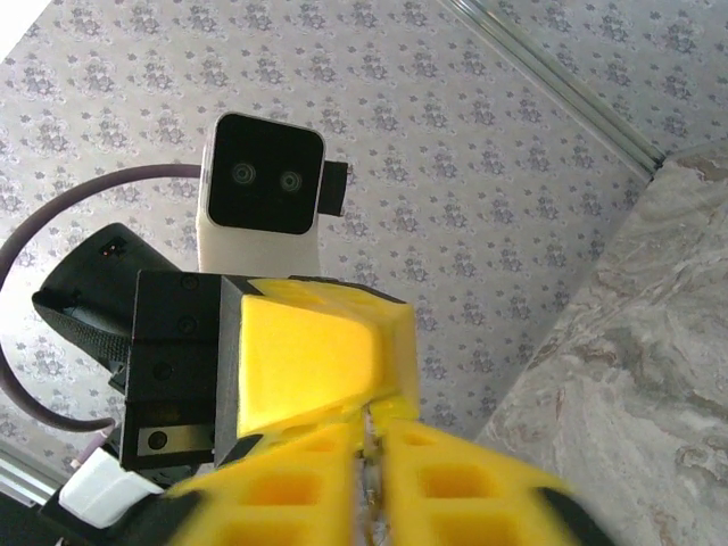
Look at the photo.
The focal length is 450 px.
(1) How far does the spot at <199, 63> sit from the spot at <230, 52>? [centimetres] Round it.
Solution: I'd say 5 centimetres.
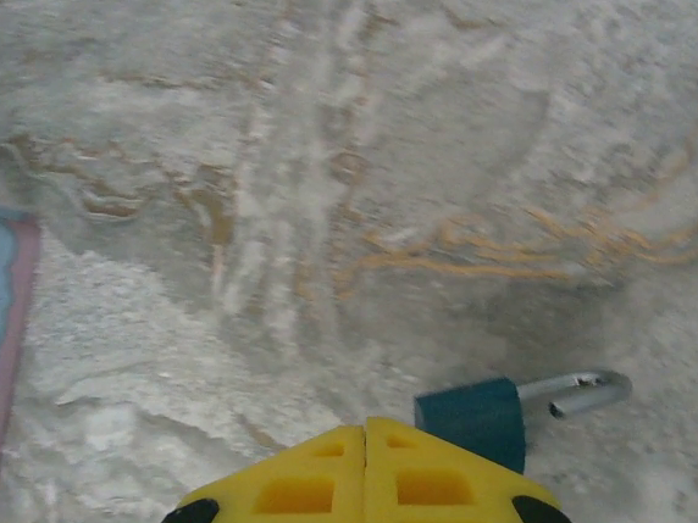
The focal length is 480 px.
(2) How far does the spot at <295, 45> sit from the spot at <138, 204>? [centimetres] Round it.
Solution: I'd say 8 centimetres.
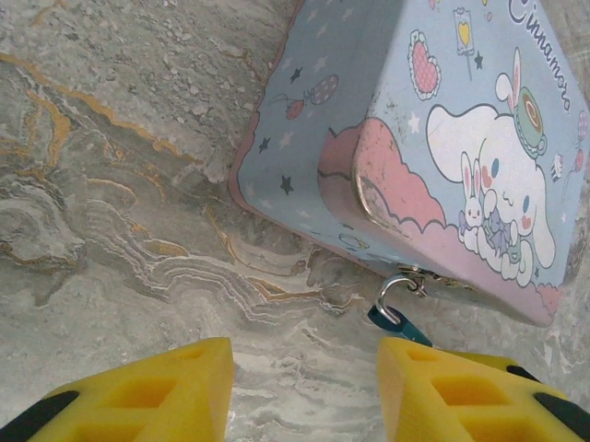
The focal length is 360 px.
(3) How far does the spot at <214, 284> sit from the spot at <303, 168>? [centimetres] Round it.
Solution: I'd say 7 centimetres.
